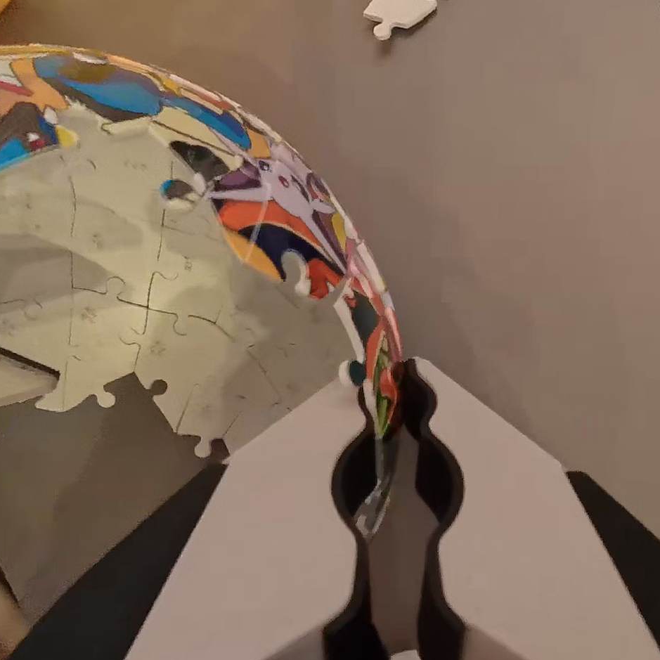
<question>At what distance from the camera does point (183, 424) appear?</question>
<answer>19.8 cm</answer>
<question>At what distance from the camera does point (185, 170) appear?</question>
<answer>10.8 cm</answer>
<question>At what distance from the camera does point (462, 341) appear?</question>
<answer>17.5 cm</answer>
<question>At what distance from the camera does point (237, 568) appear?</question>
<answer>7.4 cm</answer>
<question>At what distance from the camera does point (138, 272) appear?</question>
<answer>16.2 cm</answer>
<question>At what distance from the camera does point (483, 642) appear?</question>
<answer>6.1 cm</answer>
